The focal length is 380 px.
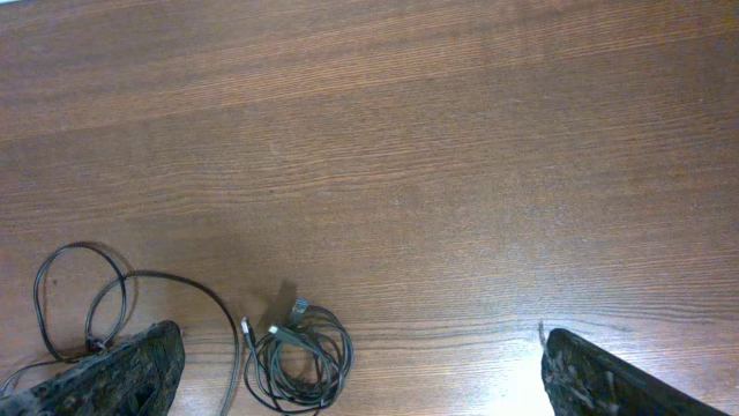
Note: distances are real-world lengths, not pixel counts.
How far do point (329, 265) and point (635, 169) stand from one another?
318 mm

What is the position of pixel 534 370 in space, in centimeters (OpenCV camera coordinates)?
(16.8, 16.3, 37.2)

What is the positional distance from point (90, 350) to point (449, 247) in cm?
40.5

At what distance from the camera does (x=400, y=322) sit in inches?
15.04

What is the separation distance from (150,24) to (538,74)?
0.413 meters

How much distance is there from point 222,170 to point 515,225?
1.010ft

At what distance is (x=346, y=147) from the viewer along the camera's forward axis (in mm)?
386

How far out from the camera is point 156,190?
40.2 cm

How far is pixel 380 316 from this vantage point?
1.258ft

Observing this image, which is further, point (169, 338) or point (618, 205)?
point (618, 205)

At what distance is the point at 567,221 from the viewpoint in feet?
1.212

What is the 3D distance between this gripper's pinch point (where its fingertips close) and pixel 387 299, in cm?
29.5

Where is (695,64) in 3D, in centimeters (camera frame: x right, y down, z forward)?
(32.0, -13.8, 36.1)

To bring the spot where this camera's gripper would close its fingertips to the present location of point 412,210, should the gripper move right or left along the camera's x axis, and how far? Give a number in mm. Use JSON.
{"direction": "right", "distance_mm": 47}

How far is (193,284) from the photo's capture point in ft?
1.308

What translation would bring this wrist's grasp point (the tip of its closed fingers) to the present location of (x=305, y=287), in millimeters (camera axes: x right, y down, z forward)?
(-63, 49, 295)

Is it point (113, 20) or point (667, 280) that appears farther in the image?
point (113, 20)

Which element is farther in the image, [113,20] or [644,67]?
[113,20]

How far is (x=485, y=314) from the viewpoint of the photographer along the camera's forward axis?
375 mm

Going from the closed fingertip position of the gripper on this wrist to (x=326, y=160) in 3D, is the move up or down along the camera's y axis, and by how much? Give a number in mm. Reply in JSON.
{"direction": "up", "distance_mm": 83}

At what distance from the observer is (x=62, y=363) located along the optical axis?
41.0cm

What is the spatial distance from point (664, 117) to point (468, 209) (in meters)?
0.210

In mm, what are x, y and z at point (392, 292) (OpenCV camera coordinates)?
(26, 88, 383)

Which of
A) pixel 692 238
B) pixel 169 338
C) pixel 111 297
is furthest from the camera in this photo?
pixel 111 297

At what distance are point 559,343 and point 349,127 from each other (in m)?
0.326

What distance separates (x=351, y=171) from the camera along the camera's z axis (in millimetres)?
386

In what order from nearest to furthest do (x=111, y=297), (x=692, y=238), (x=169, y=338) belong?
1. (x=169, y=338)
2. (x=692, y=238)
3. (x=111, y=297)
